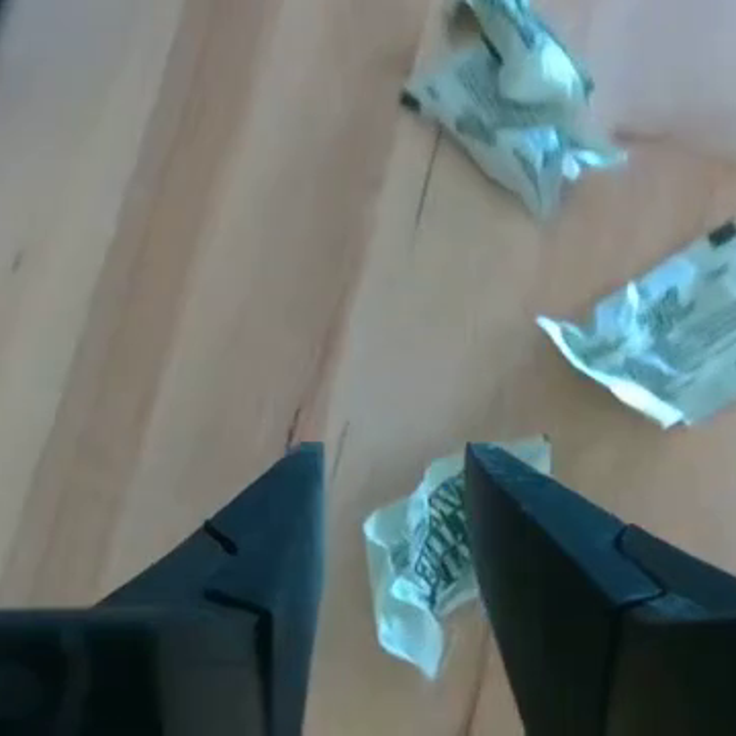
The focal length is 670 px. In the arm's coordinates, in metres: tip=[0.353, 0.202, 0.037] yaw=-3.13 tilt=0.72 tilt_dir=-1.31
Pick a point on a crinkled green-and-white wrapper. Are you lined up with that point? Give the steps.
Crinkled green-and-white wrapper: at (416, 530)
Going straight down, the gripper lands at: (429, 503)
Offset right in the image ≈ -0.003 m
Offset up in the image ≈ -0.005 m
Image right, in the arm's axes = (cos(yaw), sin(yaw)) = (cos(-3.13), sin(-3.13)) = (-1.000, -0.012)
Image up, in the arm's axes = (-sin(yaw), cos(yaw)) = (0.012, -1.000)
Move = offset right * image right + offset up * image up = -0.003 * (-1.000, -0.012) + (-0.005) * (0.012, -1.000) = (0.003, 0.005) m
Target = tip + move = (0.353, 0.202) + (0.003, 0.005) = (0.356, 0.207) m
Length of the move = sqrt(0.003^2 + 0.005^2) = 0.006 m
Lined up (within 0.02 m)? 0.006 < 0.02, so yes
